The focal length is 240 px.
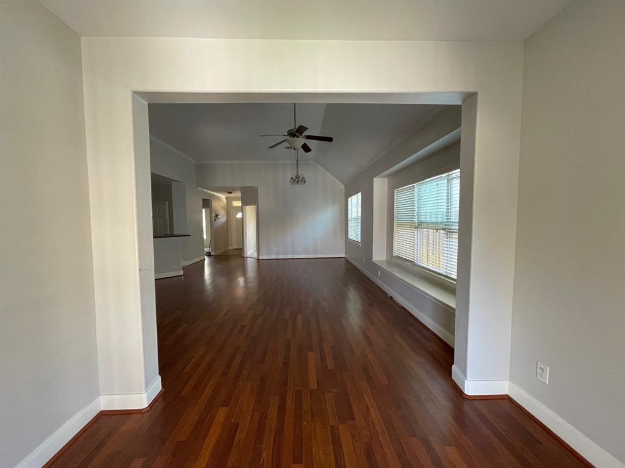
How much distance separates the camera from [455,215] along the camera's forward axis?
293 cm

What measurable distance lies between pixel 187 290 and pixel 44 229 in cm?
387

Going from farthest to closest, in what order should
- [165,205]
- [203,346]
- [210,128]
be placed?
[165,205] > [210,128] > [203,346]

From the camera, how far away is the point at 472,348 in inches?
72.7

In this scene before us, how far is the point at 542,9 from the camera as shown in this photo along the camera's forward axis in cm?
145

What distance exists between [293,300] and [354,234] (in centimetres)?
381

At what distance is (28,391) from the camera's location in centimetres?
127

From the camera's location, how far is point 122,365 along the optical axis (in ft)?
5.75

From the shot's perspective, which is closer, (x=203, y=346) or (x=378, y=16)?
(x=378, y=16)

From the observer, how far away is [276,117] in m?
4.65

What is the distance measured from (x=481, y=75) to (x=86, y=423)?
365 cm

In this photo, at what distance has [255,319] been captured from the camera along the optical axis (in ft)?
11.1

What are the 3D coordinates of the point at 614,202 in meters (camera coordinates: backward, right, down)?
(-1.22, 1.51, -0.16)

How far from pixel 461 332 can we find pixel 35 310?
2785 mm

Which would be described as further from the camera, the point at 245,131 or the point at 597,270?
the point at 245,131

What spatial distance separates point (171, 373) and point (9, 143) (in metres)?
1.98

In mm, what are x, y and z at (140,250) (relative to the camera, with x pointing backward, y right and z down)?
(-1760, -1246, 122)

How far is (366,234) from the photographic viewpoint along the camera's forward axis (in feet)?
18.9

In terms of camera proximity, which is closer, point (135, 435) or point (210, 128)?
point (135, 435)

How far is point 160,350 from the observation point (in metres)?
2.60

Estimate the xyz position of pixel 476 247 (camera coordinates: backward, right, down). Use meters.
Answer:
(-1.79, 1.22, 0.10)

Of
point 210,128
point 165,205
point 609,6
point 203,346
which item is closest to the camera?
point 609,6

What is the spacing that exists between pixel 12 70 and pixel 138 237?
1.03 m
